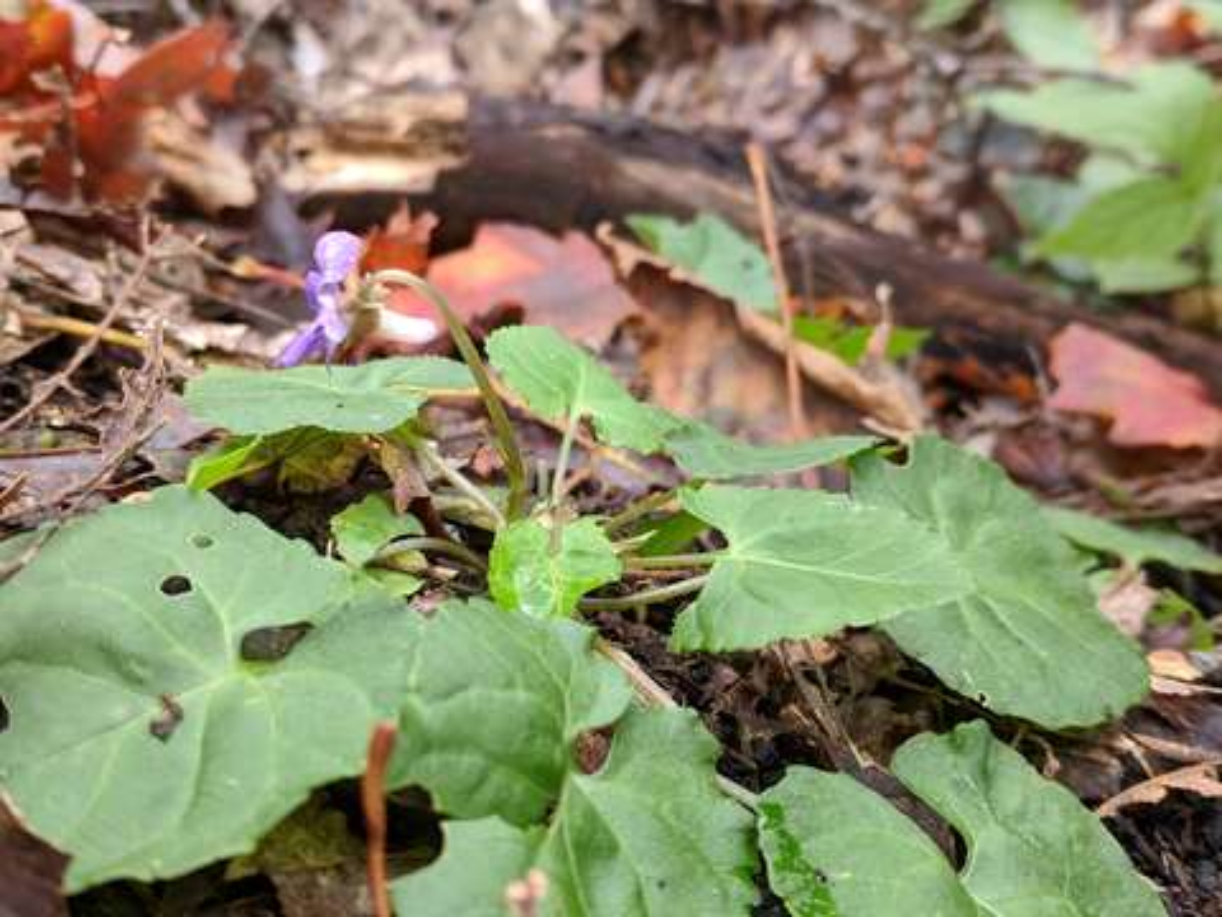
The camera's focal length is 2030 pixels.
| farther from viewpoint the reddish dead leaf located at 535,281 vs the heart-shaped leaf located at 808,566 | the reddish dead leaf |
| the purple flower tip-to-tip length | 2.2 cm |
